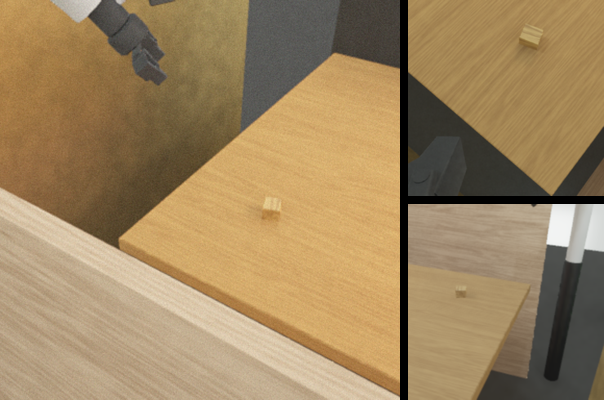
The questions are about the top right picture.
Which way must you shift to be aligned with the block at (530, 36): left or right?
Left.
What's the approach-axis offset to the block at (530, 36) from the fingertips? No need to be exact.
323 millimetres.
